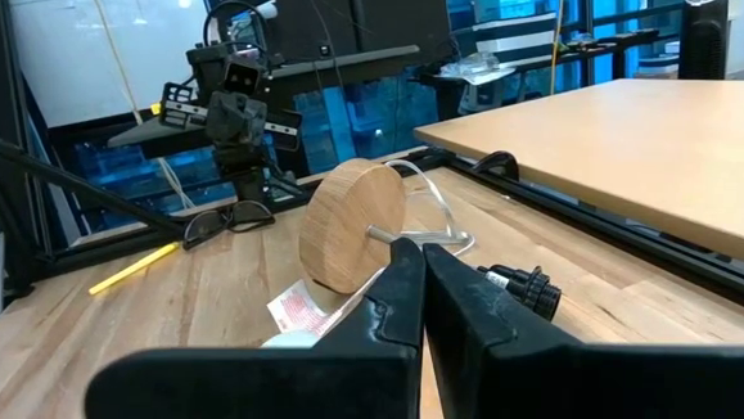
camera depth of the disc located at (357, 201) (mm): 415
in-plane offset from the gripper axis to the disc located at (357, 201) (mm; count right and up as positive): [-36, -100]
